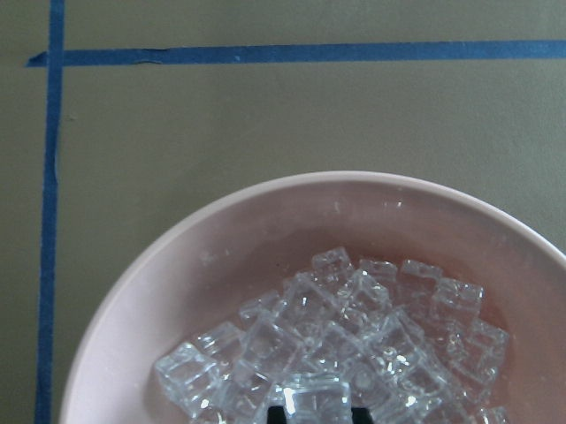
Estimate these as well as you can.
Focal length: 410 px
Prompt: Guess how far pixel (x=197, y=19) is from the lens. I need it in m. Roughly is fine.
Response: 0.24 m.

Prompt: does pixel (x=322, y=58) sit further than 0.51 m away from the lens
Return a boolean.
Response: False

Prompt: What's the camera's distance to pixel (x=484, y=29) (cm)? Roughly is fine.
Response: 23 cm.

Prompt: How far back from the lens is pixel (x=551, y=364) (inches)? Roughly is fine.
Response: 7 in.

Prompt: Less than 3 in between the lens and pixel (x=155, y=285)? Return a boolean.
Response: False

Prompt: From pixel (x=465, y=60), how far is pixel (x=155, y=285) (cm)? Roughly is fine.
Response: 20 cm.

